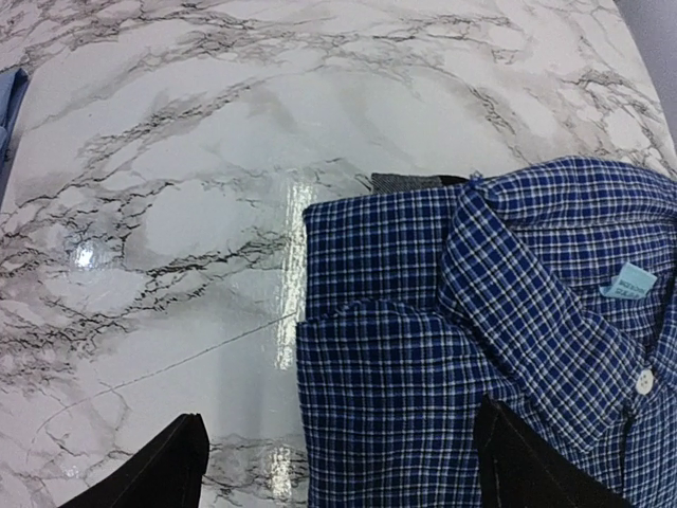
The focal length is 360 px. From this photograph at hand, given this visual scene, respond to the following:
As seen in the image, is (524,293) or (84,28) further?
(84,28)

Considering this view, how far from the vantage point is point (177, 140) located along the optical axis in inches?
7.76

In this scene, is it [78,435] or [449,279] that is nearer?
[449,279]

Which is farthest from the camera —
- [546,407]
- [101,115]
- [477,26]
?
[477,26]

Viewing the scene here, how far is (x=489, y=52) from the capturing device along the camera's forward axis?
0.727ft

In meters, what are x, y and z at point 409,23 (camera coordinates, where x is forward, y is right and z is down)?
(0.223, 0.058, -0.163)

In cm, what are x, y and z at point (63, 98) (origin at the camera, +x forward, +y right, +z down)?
(20.2, -19.5, -11.2)

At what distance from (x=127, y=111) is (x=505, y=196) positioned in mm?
222

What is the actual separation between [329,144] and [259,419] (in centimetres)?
15.2

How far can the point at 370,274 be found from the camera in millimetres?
145

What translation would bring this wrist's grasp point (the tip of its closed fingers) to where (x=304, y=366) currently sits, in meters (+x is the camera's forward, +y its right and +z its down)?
(0.036, -0.011, -0.009)

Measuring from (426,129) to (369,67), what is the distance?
0.184 feet

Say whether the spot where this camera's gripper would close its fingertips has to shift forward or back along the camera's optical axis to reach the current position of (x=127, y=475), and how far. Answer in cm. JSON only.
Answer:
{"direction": "back", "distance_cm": 3.4}

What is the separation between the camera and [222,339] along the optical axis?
176 mm

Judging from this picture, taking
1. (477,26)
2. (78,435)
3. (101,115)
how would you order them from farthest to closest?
(477,26) > (101,115) > (78,435)

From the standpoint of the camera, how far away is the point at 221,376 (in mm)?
172

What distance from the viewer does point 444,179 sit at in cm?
17.4

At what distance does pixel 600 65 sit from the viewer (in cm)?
23.1

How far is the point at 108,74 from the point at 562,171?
0.28 metres

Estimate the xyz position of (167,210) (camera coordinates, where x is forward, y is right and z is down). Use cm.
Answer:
(18.8, -9.0, -2.3)

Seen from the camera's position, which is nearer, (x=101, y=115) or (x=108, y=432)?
(x=108, y=432)

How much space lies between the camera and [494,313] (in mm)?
124

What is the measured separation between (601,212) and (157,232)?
0.22 m

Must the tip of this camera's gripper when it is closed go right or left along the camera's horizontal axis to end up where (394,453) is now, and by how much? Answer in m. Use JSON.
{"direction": "right", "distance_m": 0.022}

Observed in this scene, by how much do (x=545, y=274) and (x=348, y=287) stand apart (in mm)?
78

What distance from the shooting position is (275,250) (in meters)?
0.19

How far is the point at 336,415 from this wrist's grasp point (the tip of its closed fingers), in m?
0.03
